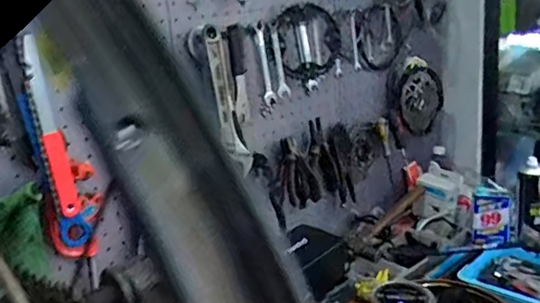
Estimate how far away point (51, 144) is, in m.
0.81
